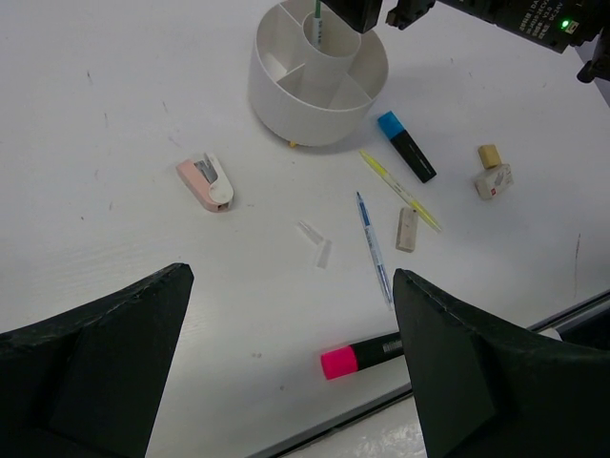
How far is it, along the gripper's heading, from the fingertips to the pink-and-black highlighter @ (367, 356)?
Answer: about 65mm
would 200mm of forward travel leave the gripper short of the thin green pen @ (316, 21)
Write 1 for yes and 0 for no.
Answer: 1
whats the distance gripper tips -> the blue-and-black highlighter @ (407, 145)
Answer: about 386mm
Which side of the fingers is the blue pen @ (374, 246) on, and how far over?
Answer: right 86mm
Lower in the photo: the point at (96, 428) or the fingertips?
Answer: the point at (96, 428)
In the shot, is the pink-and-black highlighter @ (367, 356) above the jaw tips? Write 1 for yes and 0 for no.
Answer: 0
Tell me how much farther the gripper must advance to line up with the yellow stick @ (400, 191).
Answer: about 262mm
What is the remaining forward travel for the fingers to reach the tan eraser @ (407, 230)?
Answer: about 209mm
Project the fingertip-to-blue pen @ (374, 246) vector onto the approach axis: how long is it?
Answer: about 186mm
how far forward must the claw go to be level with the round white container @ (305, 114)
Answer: about 253mm
